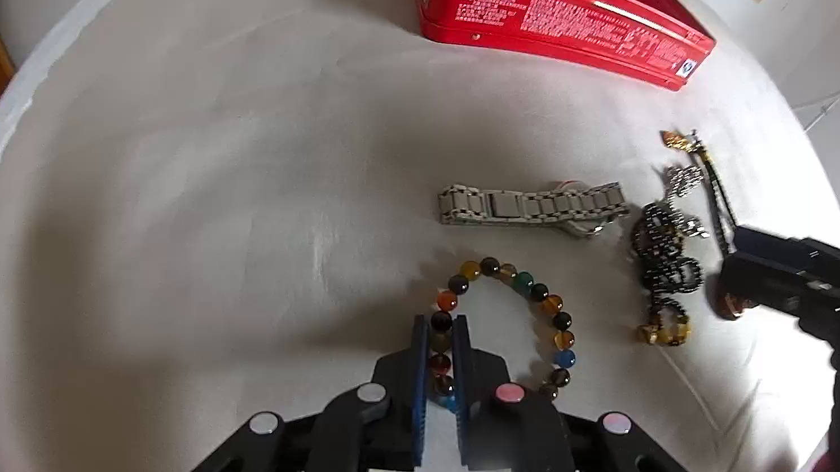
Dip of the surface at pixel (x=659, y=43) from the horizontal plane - 89 deg
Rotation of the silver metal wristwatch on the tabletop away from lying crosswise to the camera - 9 deg
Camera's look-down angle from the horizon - 65 deg
